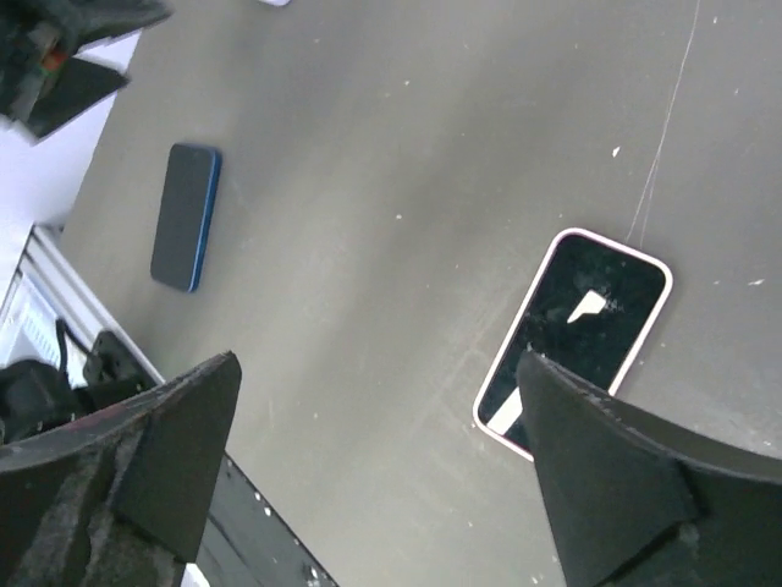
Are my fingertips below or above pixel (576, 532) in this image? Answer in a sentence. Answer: In the image, the fingertips are above pixel (576, 532).
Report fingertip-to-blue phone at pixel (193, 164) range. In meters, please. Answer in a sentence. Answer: It measures 0.414 meters.
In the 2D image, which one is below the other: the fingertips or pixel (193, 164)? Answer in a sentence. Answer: In the 2D image, the fingertips are below pixel (193, 164).
